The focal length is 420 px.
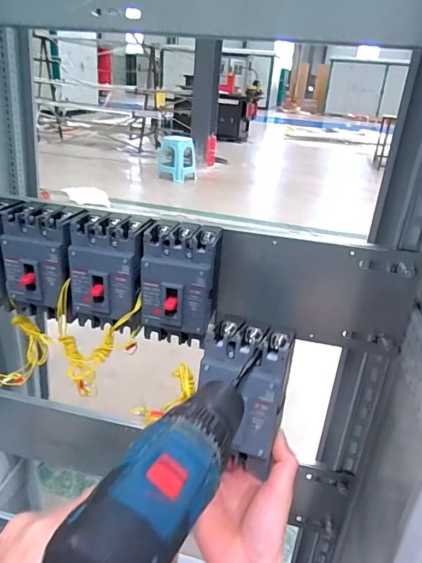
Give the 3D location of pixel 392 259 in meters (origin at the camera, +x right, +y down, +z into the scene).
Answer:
(0.199, -0.024, 0.460)

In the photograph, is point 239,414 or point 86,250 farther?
point 86,250

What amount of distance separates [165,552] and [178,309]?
0.295m

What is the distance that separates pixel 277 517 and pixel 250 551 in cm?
3.4

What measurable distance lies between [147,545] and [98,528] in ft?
0.067

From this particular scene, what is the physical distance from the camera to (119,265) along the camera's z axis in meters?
0.456

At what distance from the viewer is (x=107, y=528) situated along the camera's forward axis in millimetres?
164

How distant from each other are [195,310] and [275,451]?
161mm

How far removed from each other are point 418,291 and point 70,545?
1.433 ft

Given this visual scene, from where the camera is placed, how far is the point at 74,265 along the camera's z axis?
0.466 metres

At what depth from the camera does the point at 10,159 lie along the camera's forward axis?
2.752ft

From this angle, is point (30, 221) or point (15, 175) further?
point (15, 175)

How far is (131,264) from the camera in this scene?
454mm

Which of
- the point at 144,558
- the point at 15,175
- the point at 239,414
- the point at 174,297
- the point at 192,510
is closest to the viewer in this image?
the point at 144,558

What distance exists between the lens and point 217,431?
23.8 centimetres

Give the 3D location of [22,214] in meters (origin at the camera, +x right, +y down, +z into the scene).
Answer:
(-0.211, -0.075, 0.470)

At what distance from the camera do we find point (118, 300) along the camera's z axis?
1.551 feet

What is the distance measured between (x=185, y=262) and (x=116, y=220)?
100 millimetres

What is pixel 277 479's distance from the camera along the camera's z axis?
37.8cm

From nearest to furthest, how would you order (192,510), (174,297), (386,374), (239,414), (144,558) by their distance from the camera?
(144,558) → (192,510) → (239,414) → (174,297) → (386,374)

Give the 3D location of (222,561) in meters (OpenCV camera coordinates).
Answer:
(0.010, 0.228, 0.343)

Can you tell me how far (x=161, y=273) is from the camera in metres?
0.445

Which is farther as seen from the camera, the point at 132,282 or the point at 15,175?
the point at 15,175
